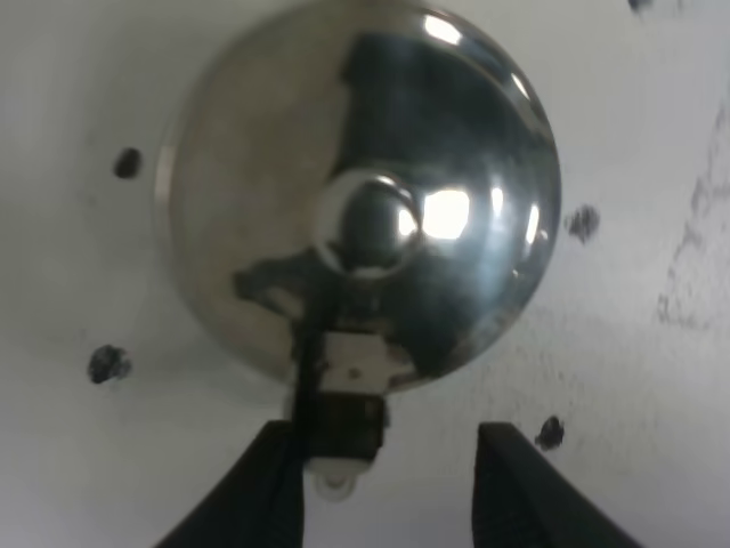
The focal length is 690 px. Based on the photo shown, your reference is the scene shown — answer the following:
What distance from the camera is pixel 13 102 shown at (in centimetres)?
22.8

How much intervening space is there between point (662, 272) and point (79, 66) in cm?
20.3

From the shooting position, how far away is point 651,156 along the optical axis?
0.745 ft

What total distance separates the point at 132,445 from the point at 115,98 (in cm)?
11.8

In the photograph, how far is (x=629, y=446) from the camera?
242 millimetres

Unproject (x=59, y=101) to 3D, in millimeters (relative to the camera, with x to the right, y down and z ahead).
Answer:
(-101, -58, 228)

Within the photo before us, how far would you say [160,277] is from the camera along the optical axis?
23.5cm

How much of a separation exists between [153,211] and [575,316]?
14.6cm

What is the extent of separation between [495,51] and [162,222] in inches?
4.81

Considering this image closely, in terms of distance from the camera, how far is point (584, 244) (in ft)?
0.760

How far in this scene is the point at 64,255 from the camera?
235 mm

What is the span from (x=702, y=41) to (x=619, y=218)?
60 millimetres

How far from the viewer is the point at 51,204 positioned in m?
0.232

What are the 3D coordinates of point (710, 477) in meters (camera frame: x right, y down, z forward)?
(0.118, 0.069, 0.243)

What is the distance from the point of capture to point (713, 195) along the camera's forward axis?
228 mm

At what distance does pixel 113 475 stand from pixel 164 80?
0.137m

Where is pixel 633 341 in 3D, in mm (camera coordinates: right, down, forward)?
(89, 22, 236)

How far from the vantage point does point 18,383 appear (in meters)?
0.241
